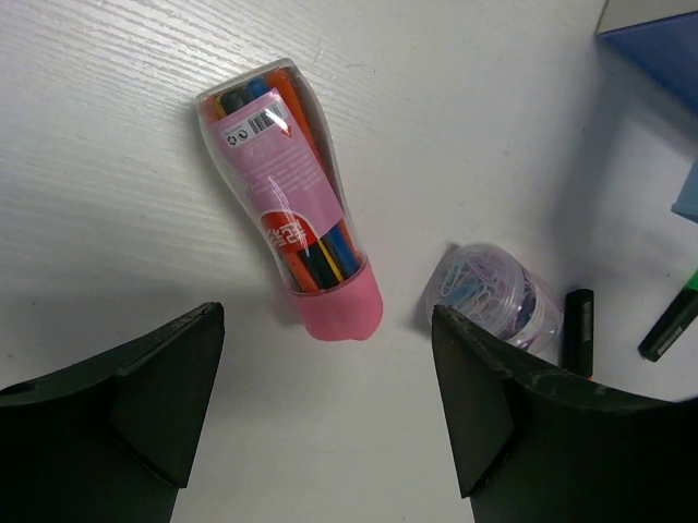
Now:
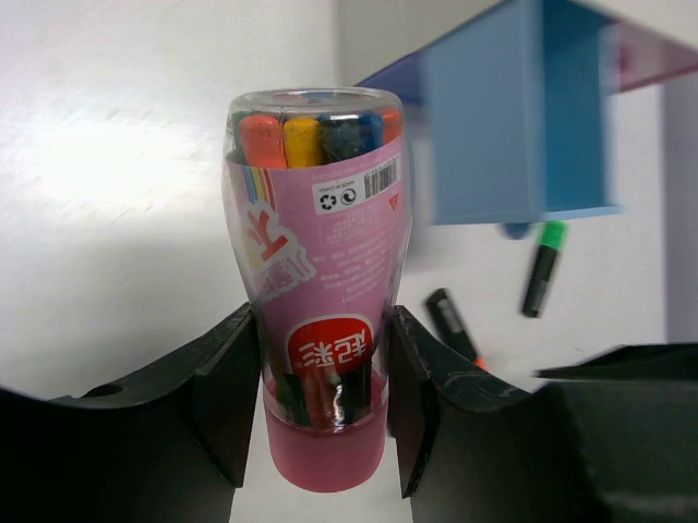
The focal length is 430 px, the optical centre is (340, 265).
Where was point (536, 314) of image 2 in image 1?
[656, 358]
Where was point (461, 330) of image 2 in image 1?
[590, 340]
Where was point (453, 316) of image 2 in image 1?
[589, 323]
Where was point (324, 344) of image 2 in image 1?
moved
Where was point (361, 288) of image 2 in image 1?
moved
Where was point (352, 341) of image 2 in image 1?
moved
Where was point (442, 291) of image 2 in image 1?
[590, 293]
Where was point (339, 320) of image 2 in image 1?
moved
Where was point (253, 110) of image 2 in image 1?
moved
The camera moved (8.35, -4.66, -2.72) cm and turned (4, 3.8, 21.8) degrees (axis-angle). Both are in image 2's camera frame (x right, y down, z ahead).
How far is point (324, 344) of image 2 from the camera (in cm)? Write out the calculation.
Same point in image 1: it moved, so can't triangulate
Depth ~ 11.7 cm
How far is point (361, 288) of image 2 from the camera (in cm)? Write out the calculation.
Same point in image 1: it moved, so can't triangulate
Depth ~ 11.2 cm
